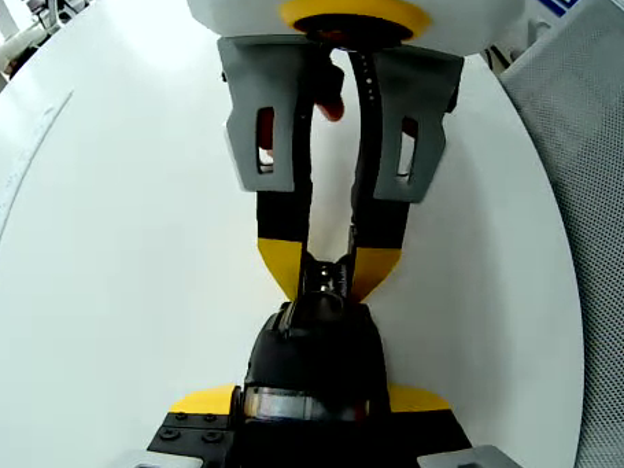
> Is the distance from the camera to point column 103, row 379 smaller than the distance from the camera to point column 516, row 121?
yes
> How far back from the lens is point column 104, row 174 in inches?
roughly 8.4in
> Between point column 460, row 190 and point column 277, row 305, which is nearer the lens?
point column 277, row 305
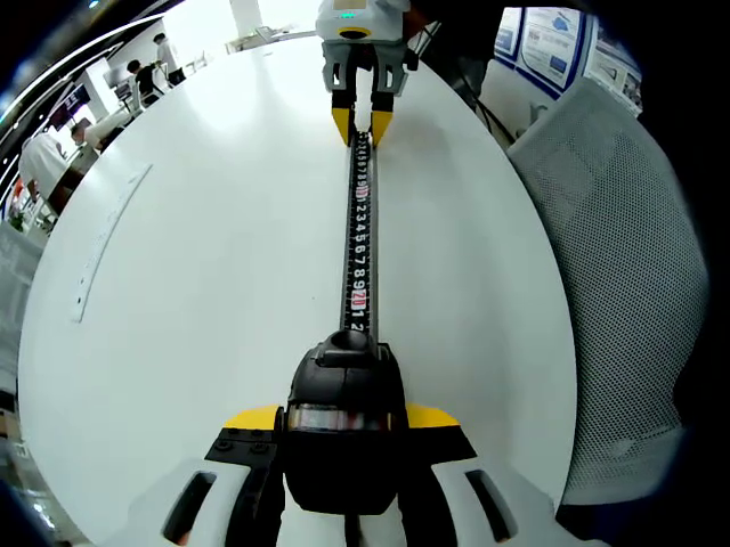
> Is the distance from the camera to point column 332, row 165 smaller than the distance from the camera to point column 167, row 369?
no
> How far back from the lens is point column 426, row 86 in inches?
roughly 13.4in
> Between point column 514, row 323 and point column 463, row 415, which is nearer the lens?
point column 463, row 415
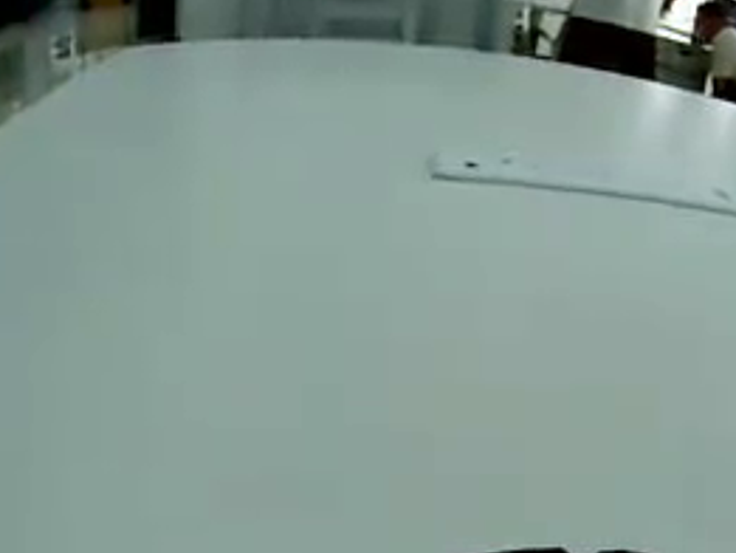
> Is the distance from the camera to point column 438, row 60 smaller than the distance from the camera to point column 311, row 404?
no
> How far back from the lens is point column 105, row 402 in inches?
roughly 8.3in
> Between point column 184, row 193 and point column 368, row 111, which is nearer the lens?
point column 184, row 193
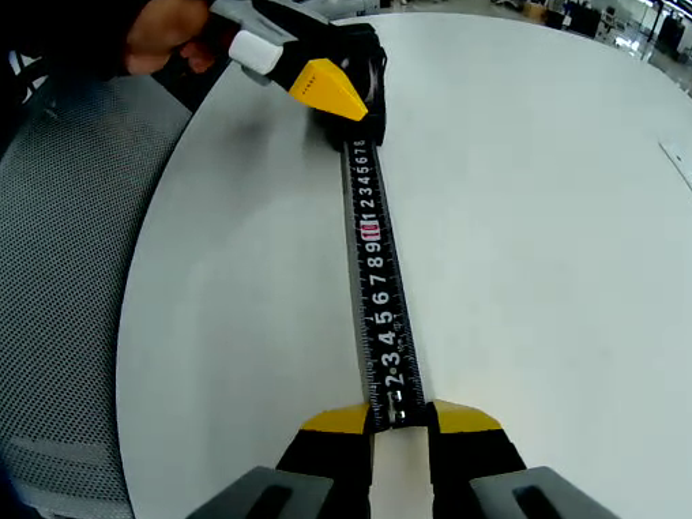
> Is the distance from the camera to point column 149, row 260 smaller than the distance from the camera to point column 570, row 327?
no
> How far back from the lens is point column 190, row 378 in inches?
roughly 5.8in
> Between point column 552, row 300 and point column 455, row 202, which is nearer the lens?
point column 552, row 300
